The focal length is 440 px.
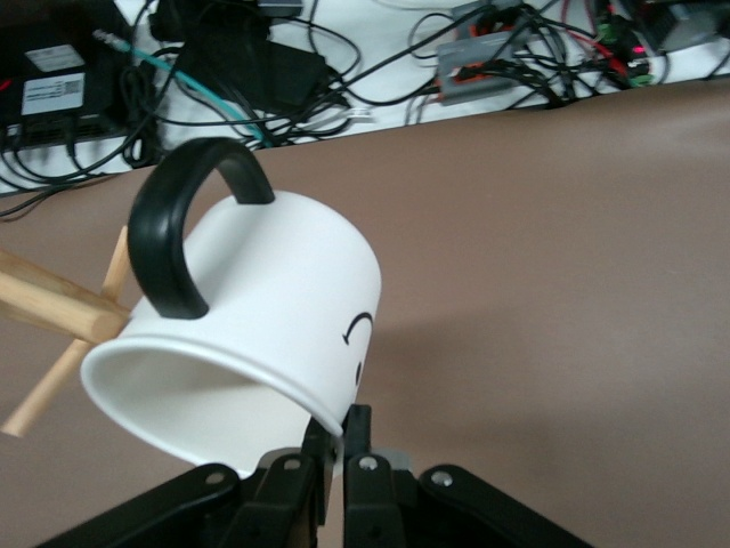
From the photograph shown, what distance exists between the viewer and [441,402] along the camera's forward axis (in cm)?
44.8

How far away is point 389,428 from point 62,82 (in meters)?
0.570

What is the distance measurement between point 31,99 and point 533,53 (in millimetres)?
636

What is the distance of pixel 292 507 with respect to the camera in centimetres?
9.4

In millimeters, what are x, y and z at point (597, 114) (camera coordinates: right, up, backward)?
(286, 205, -549)

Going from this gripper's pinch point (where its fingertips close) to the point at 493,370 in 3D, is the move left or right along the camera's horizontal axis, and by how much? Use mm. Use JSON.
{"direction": "right", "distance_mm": 139}

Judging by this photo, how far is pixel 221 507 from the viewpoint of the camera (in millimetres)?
106

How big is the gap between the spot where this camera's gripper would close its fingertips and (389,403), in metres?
0.294

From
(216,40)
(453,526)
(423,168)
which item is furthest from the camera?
(216,40)

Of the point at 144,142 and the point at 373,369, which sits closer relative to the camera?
the point at 373,369

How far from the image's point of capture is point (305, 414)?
192 millimetres

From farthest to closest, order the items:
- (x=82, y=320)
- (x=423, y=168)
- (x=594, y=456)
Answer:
(x=423, y=168) → (x=594, y=456) → (x=82, y=320)

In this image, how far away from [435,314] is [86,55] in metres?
0.528

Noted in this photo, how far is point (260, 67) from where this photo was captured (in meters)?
0.554

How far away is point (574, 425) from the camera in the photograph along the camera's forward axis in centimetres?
43.6

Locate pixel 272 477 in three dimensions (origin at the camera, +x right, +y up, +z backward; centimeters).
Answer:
(-2.5, -5.1, -11.2)

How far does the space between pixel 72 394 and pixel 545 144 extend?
60.7 centimetres

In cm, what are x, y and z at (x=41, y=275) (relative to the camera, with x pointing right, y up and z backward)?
(-13.4, 0.1, -17.9)

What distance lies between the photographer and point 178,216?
0.387ft

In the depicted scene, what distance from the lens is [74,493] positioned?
1.417 ft

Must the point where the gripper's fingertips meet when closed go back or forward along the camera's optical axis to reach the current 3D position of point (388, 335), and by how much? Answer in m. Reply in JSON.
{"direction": "forward", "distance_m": 0.307}

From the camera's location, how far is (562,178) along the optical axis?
0.522m

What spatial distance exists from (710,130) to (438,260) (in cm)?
37.8

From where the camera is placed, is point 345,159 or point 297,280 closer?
point 297,280

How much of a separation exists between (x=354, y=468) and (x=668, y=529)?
44.0 centimetres

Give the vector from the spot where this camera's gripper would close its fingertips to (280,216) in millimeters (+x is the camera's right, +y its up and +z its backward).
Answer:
(-24, 86, -5)
